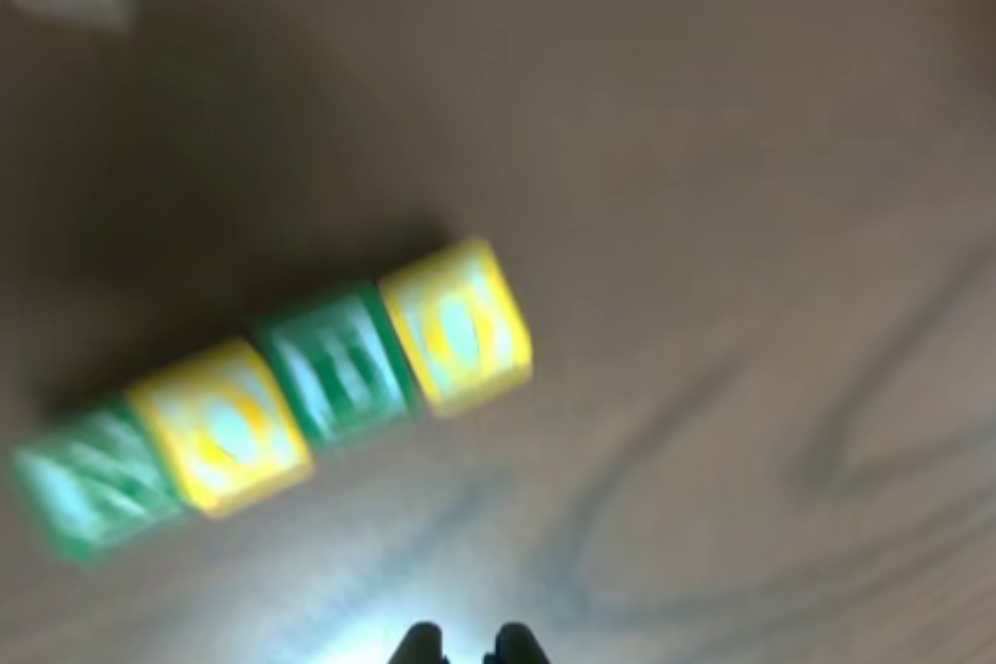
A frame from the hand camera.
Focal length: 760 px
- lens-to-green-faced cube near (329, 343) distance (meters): 0.179
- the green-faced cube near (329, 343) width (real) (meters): 0.029
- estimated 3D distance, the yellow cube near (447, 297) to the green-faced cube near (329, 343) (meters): 0.031
